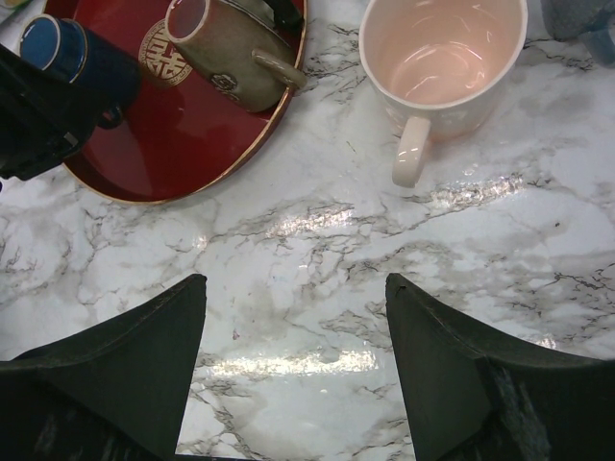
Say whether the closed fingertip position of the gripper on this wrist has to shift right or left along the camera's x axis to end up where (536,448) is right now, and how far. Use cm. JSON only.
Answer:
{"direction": "right", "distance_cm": 4.0}

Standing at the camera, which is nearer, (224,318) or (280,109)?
(280,109)

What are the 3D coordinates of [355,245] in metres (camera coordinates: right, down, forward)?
(0.036, 0.010, 0.303)

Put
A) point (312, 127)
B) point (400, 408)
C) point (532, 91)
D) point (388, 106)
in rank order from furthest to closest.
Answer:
point (312, 127), point (400, 408), point (532, 91), point (388, 106)

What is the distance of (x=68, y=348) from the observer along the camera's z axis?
0.259 feet

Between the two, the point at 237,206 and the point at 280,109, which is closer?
the point at 280,109

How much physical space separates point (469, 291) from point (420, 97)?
0.497 feet

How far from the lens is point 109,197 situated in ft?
1.151

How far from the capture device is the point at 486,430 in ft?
0.217

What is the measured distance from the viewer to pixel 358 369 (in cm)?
29.9

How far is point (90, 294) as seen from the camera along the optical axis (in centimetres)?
39.1

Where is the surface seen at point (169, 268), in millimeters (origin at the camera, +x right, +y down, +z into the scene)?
(-134, 34, 360)

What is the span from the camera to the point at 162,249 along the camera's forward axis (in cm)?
36.3

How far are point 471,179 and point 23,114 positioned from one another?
1.034 feet

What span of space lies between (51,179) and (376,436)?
421 millimetres

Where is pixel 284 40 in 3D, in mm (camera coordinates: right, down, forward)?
(-20, -156, 304)

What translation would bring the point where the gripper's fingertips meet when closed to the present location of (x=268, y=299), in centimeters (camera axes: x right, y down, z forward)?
(-3.0, 3.8, 17.7)

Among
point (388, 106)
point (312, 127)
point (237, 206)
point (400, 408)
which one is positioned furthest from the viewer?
point (237, 206)

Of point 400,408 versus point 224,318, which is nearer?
point 400,408

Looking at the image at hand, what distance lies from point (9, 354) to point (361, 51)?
0.494 meters

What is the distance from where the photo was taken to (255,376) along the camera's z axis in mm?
328

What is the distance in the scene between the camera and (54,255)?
1.341 ft

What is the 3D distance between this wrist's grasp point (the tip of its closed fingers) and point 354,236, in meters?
0.161

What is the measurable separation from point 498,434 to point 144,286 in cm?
36.2

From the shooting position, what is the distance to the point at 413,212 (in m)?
0.289

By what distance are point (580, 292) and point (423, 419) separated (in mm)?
215

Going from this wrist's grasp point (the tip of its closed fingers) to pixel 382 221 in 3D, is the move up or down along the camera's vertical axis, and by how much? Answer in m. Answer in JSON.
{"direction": "up", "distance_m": 0.028}
